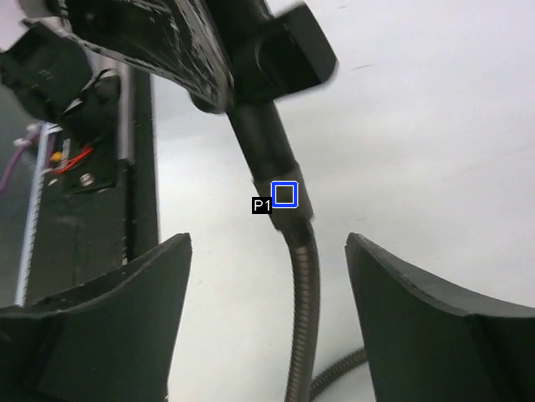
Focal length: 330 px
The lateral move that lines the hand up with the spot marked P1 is 7 millimeters to the right.
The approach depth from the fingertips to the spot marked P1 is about 14 millimeters.
